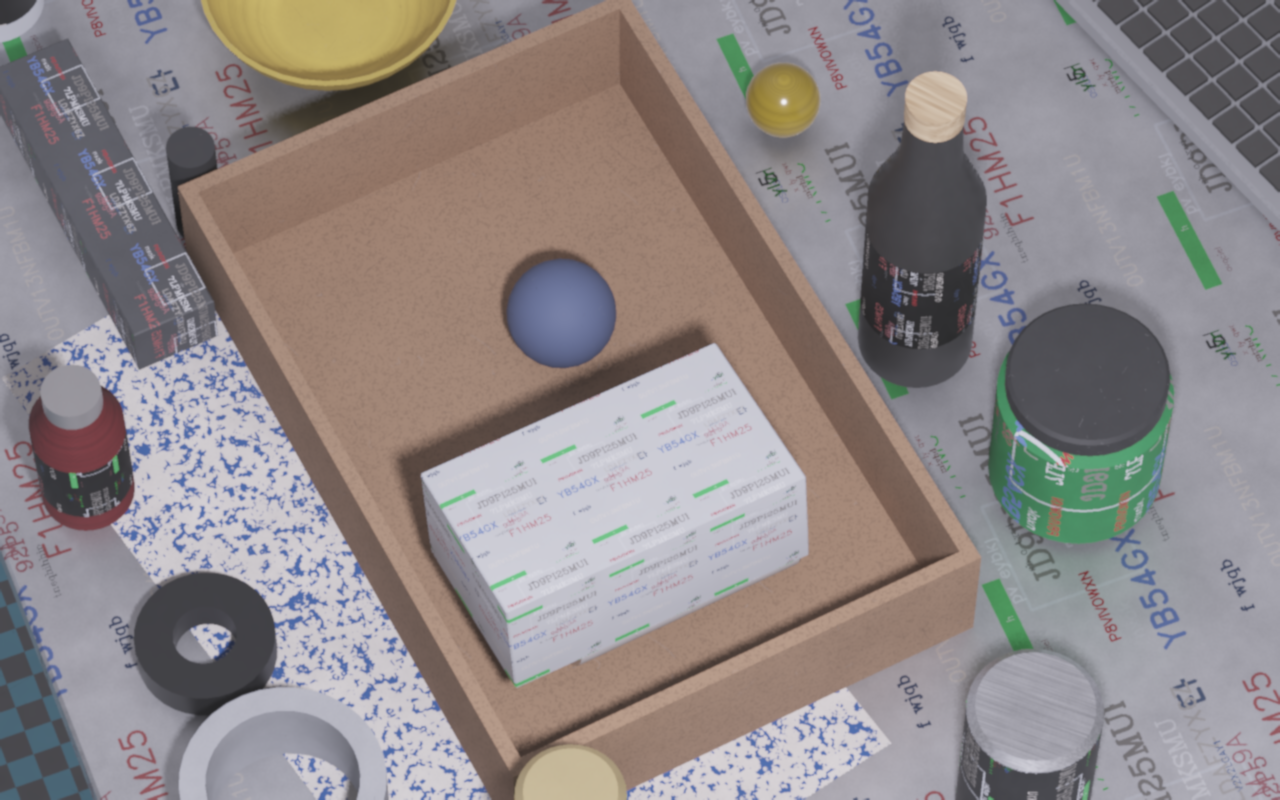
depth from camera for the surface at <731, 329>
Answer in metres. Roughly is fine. I'd estimate 2.9 m.
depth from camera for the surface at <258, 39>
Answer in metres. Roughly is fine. I'd estimate 3.0 m.
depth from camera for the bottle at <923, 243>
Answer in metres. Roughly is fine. I'd estimate 2.7 m.
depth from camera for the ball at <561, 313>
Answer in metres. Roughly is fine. I'd estimate 2.8 m.
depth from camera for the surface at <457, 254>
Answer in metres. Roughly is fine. I'd estimate 2.9 m.
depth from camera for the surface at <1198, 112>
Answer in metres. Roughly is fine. I'd estimate 2.9 m.
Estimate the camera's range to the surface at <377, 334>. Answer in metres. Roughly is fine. 2.9 m or so.
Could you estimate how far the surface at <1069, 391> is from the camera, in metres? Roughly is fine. Depth: 2.7 m.
